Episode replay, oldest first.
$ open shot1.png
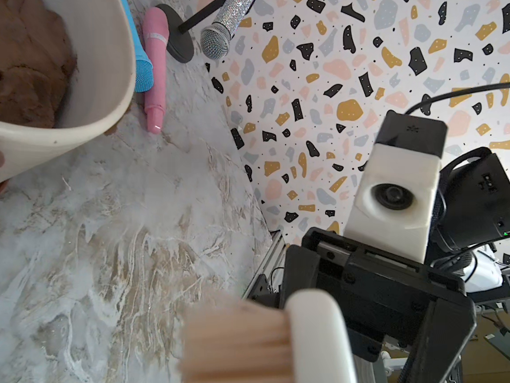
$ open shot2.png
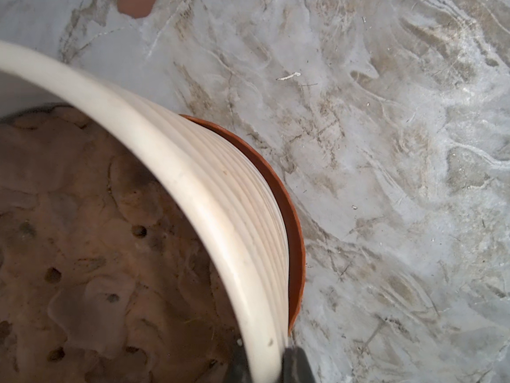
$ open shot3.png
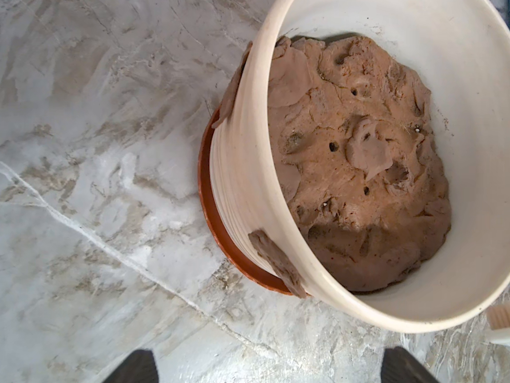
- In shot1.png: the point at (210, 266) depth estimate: 56 cm
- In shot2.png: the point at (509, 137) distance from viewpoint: 22 cm
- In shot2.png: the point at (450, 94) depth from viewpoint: 22 cm
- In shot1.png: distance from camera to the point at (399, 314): 17 cm
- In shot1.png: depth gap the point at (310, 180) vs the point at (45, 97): 62 cm
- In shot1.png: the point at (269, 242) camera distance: 81 cm
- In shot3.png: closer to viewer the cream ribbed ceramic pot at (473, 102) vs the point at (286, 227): The point at (286, 227)
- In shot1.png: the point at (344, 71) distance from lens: 76 cm
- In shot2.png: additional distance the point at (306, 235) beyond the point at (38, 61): 17 cm
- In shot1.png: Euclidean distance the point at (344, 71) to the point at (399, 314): 70 cm
